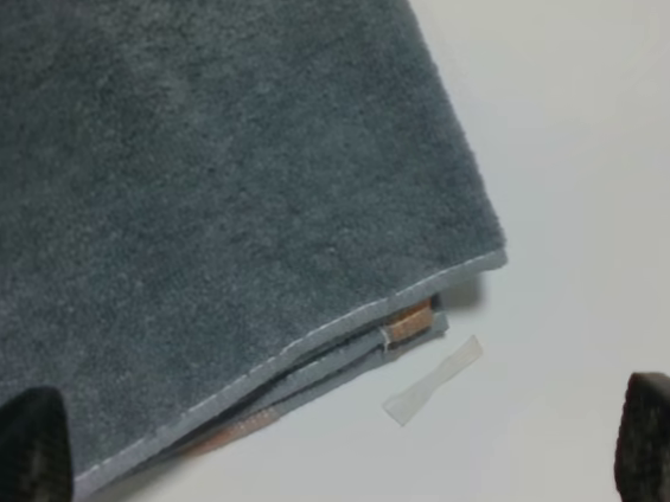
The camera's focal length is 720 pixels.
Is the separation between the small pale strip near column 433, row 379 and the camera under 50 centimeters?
Yes
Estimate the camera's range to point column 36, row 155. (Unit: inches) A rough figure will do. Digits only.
8
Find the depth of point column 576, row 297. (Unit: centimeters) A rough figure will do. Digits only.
27
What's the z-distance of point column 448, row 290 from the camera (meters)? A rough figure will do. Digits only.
0.25
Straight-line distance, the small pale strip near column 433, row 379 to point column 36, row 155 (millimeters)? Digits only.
145
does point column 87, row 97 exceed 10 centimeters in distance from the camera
Yes
